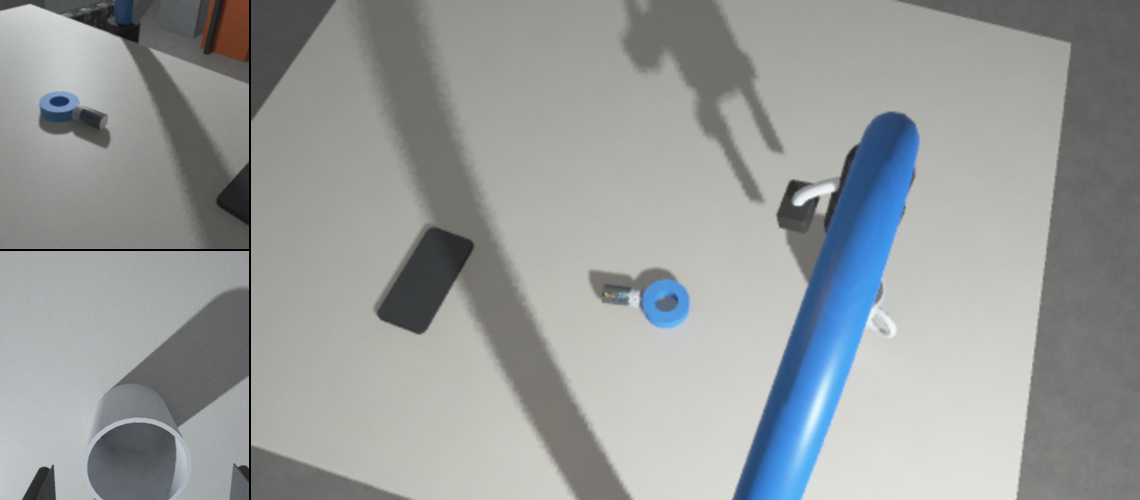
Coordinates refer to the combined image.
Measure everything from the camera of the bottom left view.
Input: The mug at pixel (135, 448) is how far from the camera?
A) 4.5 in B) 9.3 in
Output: B
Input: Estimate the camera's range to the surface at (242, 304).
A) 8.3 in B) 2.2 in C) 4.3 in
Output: A
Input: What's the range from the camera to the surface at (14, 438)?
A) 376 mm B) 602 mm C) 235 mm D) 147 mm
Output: C
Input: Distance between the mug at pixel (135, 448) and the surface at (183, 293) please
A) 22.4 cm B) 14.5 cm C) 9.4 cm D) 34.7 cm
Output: B
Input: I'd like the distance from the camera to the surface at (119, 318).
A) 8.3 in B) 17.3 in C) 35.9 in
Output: A
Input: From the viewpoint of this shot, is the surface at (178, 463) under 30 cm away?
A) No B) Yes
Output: B
